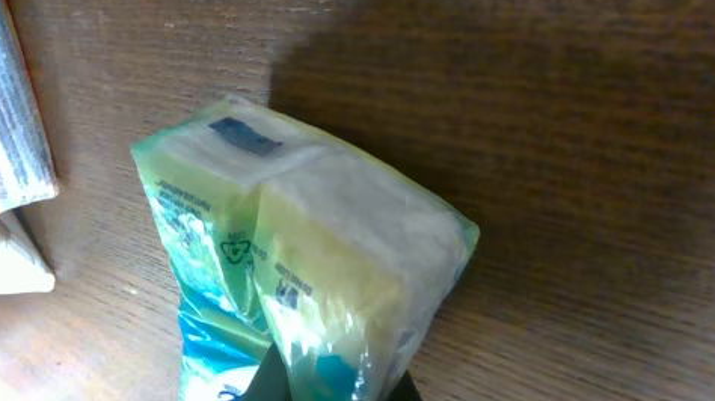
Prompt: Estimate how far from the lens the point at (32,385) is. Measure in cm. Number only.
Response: 36.4

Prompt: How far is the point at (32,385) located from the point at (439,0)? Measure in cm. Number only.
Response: 43.2

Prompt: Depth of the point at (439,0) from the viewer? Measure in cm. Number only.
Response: 6.5

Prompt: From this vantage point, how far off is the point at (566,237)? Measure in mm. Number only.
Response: 70

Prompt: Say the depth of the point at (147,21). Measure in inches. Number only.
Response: 3.9

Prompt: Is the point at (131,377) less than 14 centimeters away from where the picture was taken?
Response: No.

